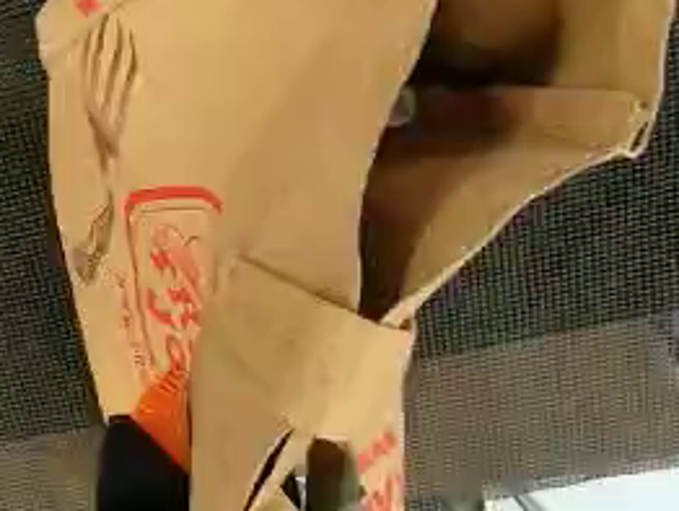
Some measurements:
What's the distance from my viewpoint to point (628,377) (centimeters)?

48.2 cm

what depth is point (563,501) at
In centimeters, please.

128.2 cm

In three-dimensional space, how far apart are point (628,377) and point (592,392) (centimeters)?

2.6 cm

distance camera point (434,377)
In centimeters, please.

45.3 cm

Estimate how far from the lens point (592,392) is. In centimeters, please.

47.9 cm

